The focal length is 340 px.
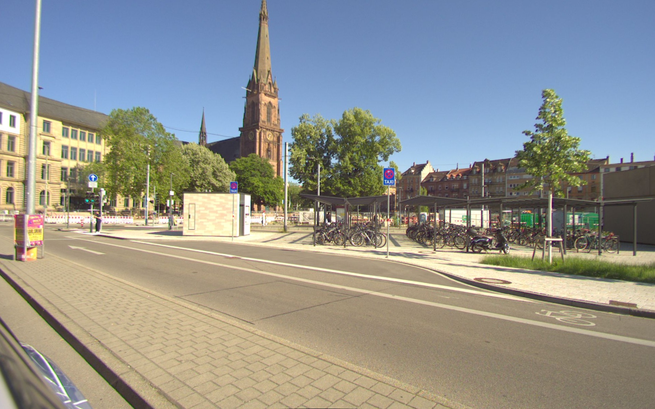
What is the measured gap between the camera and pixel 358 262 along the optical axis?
11081 mm

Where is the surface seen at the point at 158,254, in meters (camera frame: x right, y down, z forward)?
(-6.21, 1.90, 12.90)

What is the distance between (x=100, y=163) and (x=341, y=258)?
2584 inches

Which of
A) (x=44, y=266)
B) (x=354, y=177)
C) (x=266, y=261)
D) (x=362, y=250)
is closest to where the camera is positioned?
(x=44, y=266)

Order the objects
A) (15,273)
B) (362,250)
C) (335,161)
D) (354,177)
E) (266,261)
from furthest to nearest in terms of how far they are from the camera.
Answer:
(335,161), (354,177), (362,250), (266,261), (15,273)

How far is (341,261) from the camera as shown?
444 inches

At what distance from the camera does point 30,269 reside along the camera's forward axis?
8070 millimetres

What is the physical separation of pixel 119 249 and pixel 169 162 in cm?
5295

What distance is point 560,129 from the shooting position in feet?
36.6

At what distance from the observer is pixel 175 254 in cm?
1324

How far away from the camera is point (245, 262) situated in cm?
1116

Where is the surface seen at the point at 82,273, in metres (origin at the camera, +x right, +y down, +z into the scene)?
(-5.26, 1.50, 7.47)

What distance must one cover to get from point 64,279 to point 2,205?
2877 inches

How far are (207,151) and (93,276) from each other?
7108 centimetres

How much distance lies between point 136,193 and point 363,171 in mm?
42411

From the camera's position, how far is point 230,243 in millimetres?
17767

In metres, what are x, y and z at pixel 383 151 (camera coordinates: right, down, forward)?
(10.78, -8.86, 59.76)

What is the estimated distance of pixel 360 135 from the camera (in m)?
59.0

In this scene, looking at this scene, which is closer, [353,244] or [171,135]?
[353,244]

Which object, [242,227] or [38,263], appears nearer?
[38,263]

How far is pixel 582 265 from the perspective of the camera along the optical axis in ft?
33.8

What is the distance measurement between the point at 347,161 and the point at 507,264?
154ft
